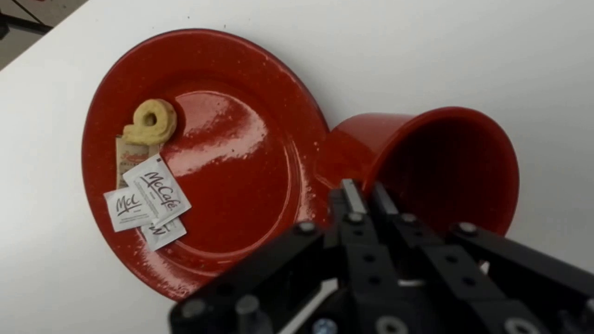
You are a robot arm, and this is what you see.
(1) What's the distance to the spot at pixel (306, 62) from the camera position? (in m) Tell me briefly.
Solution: 0.290 m from the camera.
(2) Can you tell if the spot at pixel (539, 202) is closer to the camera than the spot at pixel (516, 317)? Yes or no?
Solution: No
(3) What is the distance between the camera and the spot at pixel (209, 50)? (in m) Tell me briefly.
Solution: Roughly 0.288 m.
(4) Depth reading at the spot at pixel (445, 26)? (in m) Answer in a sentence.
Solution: I'd estimate 0.257 m.
